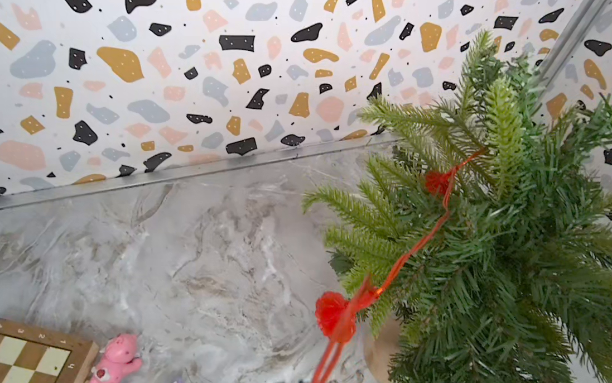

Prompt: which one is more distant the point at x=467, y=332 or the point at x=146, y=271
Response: The point at x=146, y=271.

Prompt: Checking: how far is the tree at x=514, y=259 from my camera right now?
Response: About 27cm.

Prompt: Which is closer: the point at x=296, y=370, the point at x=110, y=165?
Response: The point at x=296, y=370.

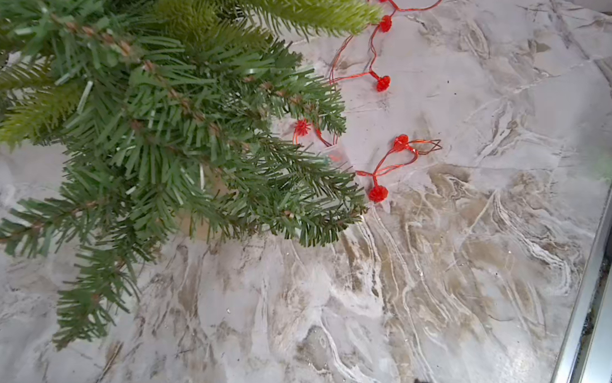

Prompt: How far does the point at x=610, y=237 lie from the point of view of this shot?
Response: About 38cm.

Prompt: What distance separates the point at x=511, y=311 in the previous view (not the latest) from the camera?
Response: About 26cm.

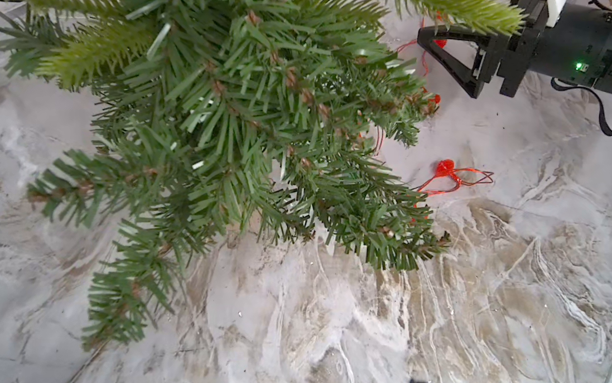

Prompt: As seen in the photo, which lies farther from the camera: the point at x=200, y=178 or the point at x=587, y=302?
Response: The point at x=587, y=302.

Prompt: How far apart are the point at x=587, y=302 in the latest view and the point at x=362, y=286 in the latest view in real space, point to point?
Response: About 22cm.

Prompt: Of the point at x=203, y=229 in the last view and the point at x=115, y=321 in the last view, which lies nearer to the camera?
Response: The point at x=115, y=321 in the last view.

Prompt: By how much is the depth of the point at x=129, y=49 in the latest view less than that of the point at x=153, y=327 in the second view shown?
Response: 20cm.

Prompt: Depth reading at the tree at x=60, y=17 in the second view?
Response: About 13cm.

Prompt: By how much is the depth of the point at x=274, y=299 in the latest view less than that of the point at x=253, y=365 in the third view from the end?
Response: 14cm.

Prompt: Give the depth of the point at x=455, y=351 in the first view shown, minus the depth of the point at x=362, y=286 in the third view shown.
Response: -5cm.

